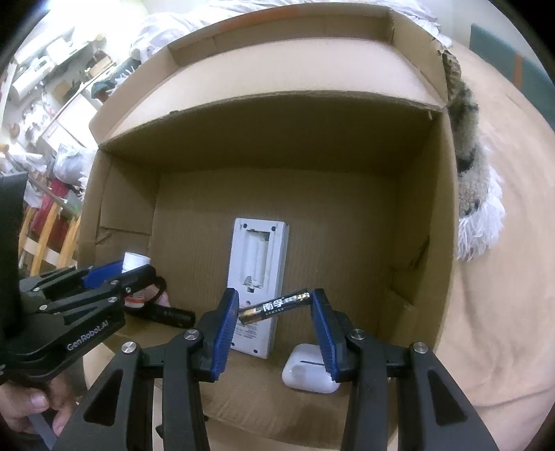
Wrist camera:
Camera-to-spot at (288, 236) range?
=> 184 mm.
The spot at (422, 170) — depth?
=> 100 mm.
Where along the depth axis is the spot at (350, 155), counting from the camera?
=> 140 mm.
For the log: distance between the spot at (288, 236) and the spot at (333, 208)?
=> 46 mm.
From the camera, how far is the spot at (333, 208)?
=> 178 mm.
